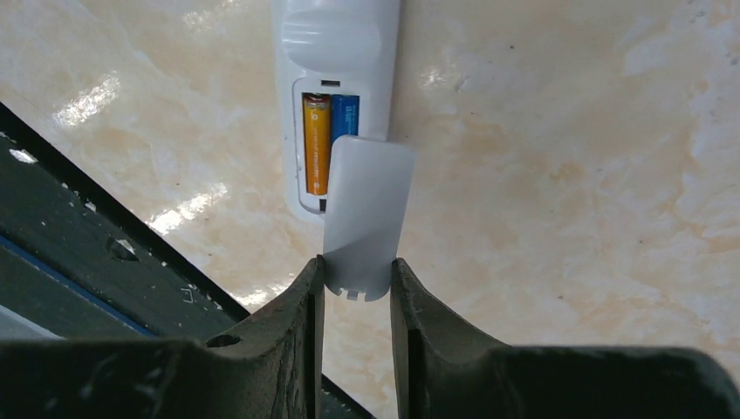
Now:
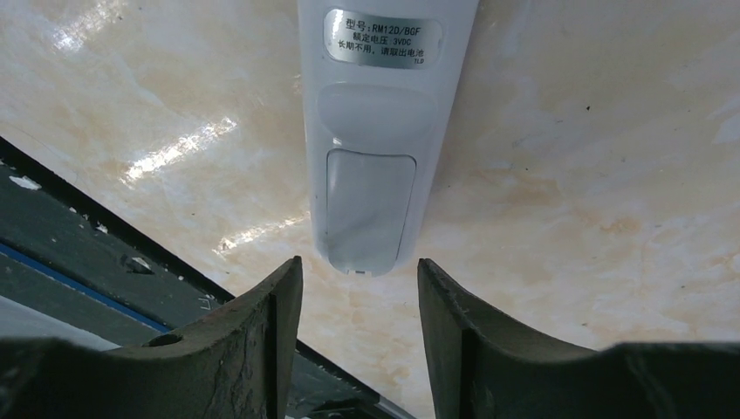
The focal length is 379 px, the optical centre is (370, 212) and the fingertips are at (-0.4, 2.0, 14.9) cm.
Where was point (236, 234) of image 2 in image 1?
[217, 205]
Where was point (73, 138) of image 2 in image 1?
[72, 105]
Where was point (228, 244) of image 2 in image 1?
[210, 219]
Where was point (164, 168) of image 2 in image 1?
[152, 133]
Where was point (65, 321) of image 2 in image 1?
[43, 326]
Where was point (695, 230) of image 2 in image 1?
[633, 172]
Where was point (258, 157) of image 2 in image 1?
[236, 115]
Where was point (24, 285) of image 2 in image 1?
[9, 278]
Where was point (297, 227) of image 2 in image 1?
[273, 192]
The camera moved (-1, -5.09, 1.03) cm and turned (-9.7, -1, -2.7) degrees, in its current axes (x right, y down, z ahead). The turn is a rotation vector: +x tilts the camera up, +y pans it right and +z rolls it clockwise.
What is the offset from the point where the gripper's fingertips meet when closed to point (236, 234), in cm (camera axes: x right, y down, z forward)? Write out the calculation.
Same point in image 1: (217, 205)
Lens distortion: small
Corrected for the turn = (217, 205) rotated by (9.7, 1, 2.7) degrees = (224, 133)
Shift in y = 133 - 234 = -101 px
Pixels from centre = 133 - 212 = -79 px
Depth = (focal length * move down - pixels from centre * move ahead) / shift = (379 * (-5.09) - (-79) * 1.03) / (-101) = (-1929.11 - (-81.37)) / (-101) = -1847.74 / (-101) = 18.3 cm
Right of the camera = (x - centre x) * depth / focal length = (236 - 370) * 18.3 / 379 = -6.5 cm
Down from the camera = (y - centre y) * depth / focal length = (234 - 212) * 18.3 / 379 = 1.1 cm
From the fingertips = (right, down, depth) - fingertips = (-6.5, 1.1, 18.3) - (-0.4, 2.0, 14.9) = (-6.1, -0.9, 3.4) cm
Between the fingers? no
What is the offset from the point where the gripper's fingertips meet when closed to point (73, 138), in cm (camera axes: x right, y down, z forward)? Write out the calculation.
Same point in image 1: (72, 105)
Lens distortion: small
Corrected for the turn = (72, 105) rotated by (9.7, 1, 2.7) degrees = (70, 19)
Shift in y = 19 - 138 = -119 px
Pixels from centre = 19 - 212 = -193 px
Depth = (focal length * move down - pixels from centre * move ahead) / shift = (379 * (-5.09) - (-193) * 1.03) / (-119) = (-1929.11 - (-198.79)) / (-119) = -1730.32 / (-119) = 14.5 cm
Right of the camera ≈ -11.5 cm
Down from the camera ≈ -2.9 cm
From the fingertips = (right, down, depth) - fingertips = (-11.5, -2.9, 14.5) - (-0.4, 2.0, 14.9) = (-11.1, -4.9, -0.4) cm
Between the fingers? no
